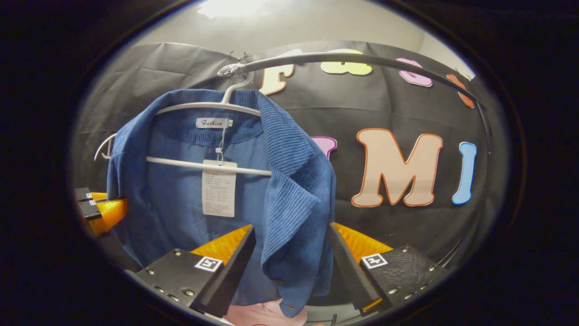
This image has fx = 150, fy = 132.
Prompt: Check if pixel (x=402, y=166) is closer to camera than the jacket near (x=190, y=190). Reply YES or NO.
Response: NO.

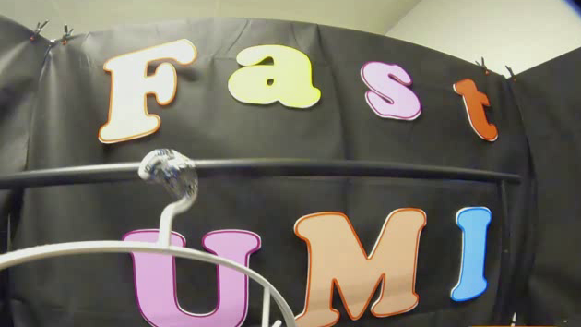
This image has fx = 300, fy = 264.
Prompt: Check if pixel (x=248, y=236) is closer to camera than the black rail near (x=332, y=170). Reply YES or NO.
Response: NO.

